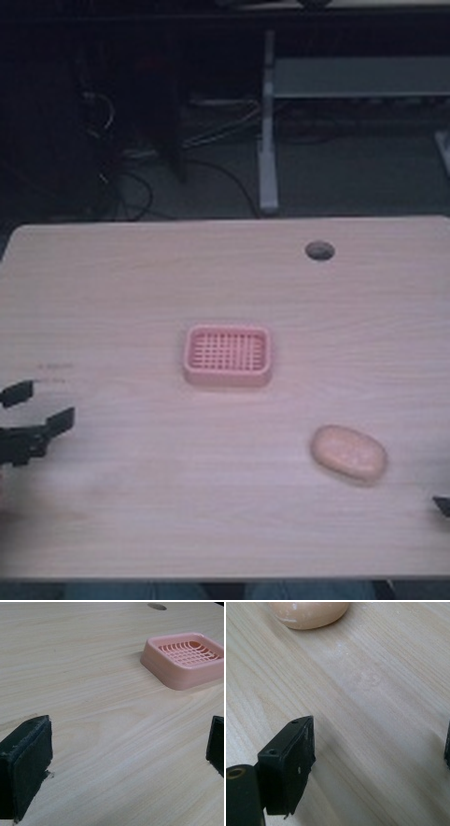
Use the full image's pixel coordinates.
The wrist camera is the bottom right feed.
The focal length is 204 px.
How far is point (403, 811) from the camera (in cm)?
9.8
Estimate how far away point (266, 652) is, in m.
0.131
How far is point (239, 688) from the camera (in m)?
0.123
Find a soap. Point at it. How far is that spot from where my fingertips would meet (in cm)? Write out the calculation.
Where the fingertips would meet: pixel (376, 725), depth ≈ 11.2 cm
Soap: pixel (309, 612), depth ≈ 11.7 cm
Forward = object depth - fingertip depth = 11.7 - 11.2 = 0.5 cm
Right of the fingertips ≈ -3.8 cm
Down from the fingertips ≈ -6.5 cm
Distance = √(forward² + right² + down²) = √(0.5² + (-3.8)² + (-6.5)²) = 7.5 cm
